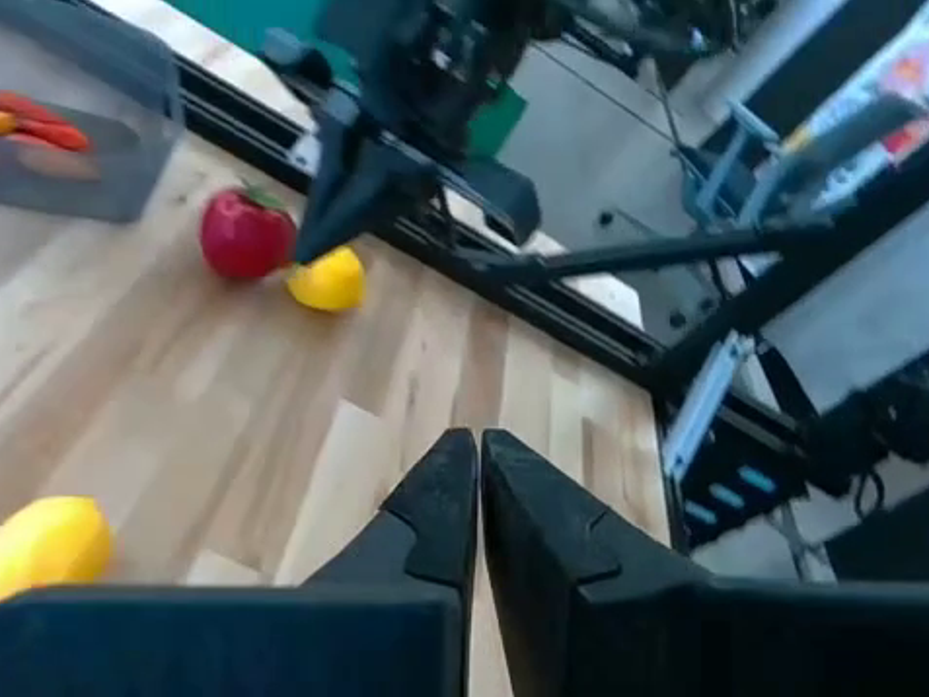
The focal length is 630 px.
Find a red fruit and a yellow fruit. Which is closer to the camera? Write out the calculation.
Red fruit: at (246, 226), depth: about 43.9 cm
Yellow fruit: at (51, 548), depth: about 27.1 cm
Depths: 27.1 < 43.9
Answer: yellow fruit
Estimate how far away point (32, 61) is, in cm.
50.9
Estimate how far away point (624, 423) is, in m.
0.619
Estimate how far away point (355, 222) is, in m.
0.334
